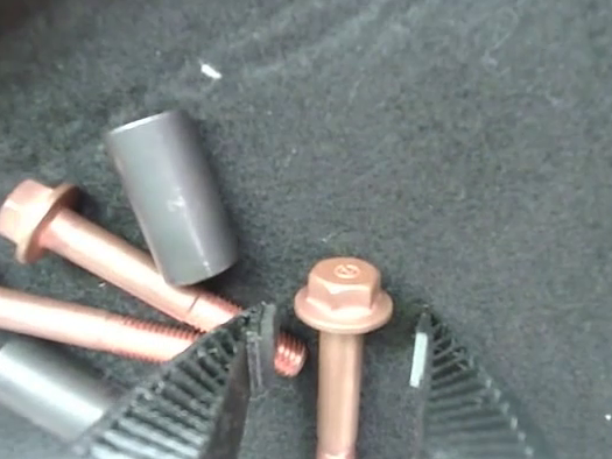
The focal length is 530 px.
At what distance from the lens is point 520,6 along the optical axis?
0.338ft

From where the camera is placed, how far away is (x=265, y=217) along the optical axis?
12.4cm

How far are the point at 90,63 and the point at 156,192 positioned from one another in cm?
3.4

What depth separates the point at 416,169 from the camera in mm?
115

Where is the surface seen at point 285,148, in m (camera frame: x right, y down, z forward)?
(-0.005, -0.018, 0.117)

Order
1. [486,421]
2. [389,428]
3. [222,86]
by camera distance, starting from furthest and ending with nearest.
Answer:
[389,428]
[222,86]
[486,421]

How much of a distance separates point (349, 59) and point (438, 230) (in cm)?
4.2

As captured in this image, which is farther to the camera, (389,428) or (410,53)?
(389,428)

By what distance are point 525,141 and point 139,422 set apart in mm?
91

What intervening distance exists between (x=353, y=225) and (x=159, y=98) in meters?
0.052

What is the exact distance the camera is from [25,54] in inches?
4.57

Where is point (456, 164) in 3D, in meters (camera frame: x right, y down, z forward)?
(0.032, -0.014, 0.113)

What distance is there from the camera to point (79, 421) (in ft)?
0.419

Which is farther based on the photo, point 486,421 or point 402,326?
point 402,326

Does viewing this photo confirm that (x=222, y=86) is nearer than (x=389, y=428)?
Yes

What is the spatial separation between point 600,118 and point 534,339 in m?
0.051

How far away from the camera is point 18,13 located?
0.368 ft

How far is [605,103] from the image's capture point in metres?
0.106

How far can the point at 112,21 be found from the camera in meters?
0.111

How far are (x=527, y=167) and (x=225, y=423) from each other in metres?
0.079

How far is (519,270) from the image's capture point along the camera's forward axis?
119mm

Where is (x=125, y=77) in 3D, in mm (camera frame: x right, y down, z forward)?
(-40, -33, 116)

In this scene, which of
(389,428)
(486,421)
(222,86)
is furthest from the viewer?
(389,428)
